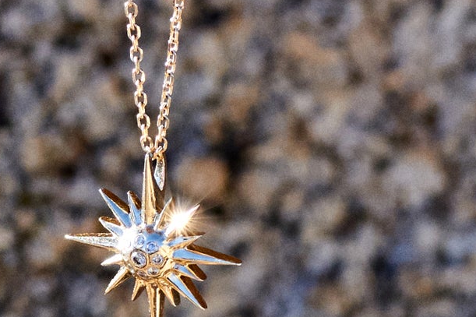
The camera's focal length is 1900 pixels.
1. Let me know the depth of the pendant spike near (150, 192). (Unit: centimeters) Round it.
17 cm.
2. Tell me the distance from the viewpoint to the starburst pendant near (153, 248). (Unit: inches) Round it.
6 in.
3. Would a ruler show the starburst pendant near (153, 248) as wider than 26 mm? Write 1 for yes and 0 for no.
0
